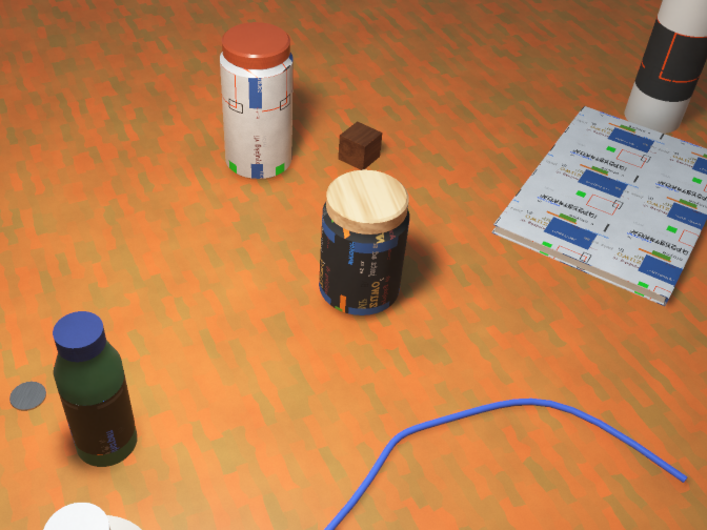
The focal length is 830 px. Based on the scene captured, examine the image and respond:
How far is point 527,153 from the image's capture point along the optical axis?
34.03 inches

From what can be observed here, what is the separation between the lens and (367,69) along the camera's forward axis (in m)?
0.96

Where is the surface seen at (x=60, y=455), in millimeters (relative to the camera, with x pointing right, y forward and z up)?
(-205, 576, -133)

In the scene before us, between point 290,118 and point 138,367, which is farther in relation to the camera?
point 290,118

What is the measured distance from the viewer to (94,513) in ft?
1.28

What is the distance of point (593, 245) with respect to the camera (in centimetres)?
75.1

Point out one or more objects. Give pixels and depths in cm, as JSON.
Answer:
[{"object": "coin", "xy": [27, 395], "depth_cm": 60.7}, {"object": "book", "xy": [618, 203], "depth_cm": 79.7}, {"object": "jar", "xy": [363, 242], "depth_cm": 62.4}]

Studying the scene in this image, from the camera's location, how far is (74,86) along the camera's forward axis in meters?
0.90

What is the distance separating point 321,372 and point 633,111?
48.8 centimetres

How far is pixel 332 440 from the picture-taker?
600 mm

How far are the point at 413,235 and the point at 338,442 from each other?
236 millimetres

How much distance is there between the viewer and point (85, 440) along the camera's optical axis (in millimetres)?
549

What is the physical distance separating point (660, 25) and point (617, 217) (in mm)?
212

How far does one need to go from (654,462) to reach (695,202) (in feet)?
1.01

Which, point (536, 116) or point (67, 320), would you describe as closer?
point (67, 320)

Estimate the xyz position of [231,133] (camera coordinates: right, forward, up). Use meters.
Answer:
(-0.113, 0.771, 0.123)

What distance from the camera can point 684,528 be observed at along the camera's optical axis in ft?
1.86

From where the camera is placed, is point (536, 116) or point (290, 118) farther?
point (536, 116)
